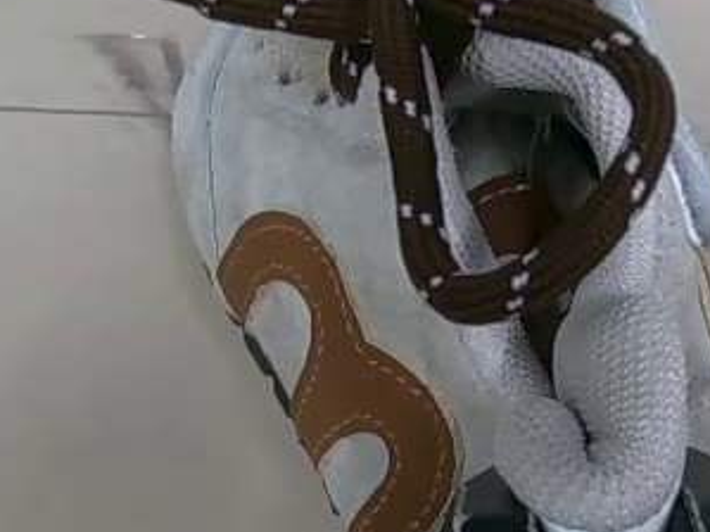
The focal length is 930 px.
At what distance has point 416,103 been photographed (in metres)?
0.087

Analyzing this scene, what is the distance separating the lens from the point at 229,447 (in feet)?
0.519

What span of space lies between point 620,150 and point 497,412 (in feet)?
0.089

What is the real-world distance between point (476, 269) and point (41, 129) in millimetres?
160

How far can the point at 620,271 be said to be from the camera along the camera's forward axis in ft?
0.265

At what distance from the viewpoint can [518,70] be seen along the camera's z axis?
0.093 meters

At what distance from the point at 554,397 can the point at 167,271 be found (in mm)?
117

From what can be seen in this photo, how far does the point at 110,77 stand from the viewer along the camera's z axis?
23.0 cm

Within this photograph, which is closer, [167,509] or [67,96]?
[167,509]

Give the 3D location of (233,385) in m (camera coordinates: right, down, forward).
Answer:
(-0.021, 0.021, 0.166)

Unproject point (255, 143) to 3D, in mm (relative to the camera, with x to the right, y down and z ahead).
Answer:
(-15, -18, 148)

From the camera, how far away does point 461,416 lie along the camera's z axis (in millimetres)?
104

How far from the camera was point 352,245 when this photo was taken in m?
0.125

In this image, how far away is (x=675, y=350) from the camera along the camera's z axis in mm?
76

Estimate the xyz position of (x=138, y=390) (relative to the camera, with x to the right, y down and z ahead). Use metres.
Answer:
(-0.038, 0.022, 0.169)

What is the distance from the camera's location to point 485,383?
9.3cm

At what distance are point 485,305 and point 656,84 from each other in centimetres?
2.4

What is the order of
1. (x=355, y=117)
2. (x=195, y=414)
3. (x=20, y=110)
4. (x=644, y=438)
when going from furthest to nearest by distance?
(x=20, y=110), (x=195, y=414), (x=355, y=117), (x=644, y=438)

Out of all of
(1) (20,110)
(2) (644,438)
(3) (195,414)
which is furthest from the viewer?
(1) (20,110)

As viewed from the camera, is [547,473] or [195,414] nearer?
[547,473]

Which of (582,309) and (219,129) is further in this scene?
(219,129)

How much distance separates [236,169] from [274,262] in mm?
19
